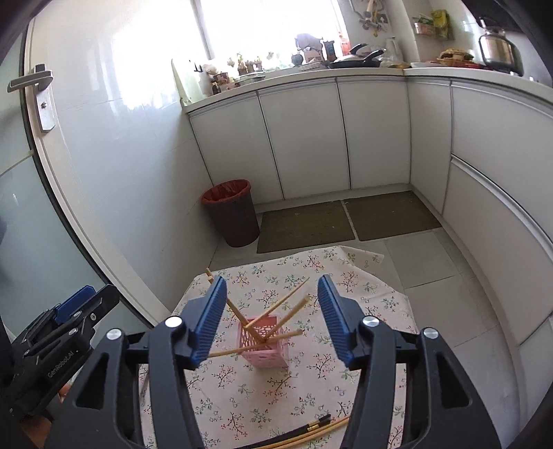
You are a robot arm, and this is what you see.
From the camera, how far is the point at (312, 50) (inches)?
42.2 in
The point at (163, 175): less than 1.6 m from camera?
Yes
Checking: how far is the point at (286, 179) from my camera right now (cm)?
119.6 cm
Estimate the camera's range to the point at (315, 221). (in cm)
117.1 cm
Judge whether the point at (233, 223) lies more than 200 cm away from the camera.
No
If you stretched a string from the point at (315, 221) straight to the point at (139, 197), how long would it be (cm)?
88.6 cm
